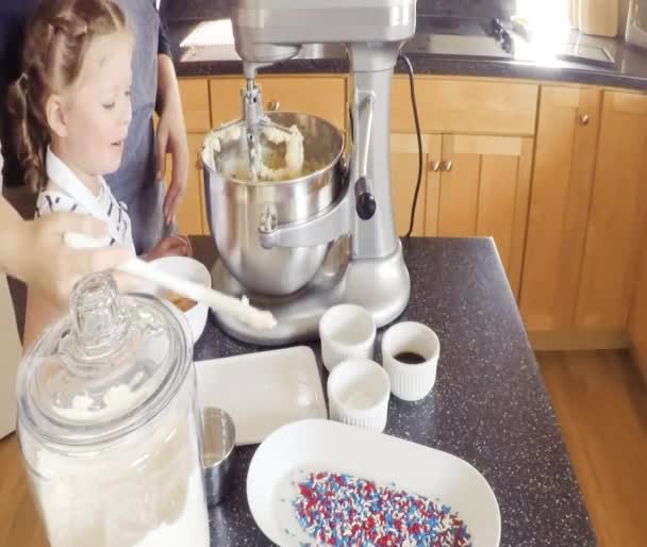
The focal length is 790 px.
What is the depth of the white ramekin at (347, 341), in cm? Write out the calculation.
Edge pixels: (330, 307), (330, 371)
Physical size ≈ 7.9 cm
Size in pixels = 371 - 307 = 64 px
Depth = focal length * physical size / size in pixels = 790 * 7.9 / 64 = 97.5 cm
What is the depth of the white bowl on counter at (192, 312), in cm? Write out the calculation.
Edge pixels: (167, 256), (196, 343)
Physical size ≈ 12.3 cm
Size in pixels = sqrt((196 - 167)^2 + (343 - 256)^2) = 92 px
Depth = focal length * physical size / size in pixels = 790 * 12.3 / 92 = 105.6 cm
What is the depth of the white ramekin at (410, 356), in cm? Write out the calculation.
Edge pixels: (410, 321), (410, 402)
Physical size ≈ 9.4 cm
Size in pixels = 402 - 321 = 81 px
Depth = focal length * physical size / size in pixels = 790 * 9.4 / 81 = 91.7 cm
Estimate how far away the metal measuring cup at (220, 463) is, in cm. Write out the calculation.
Edge pixels: (214, 407), (217, 504)
Physical size ≈ 9.8 cm
Size in pixels = sqrt((217 - 214)^2 + (504 - 407)^2) = 97 px
Depth = focal length * physical size / size in pixels = 790 * 9.8 / 97 = 79.8 cm
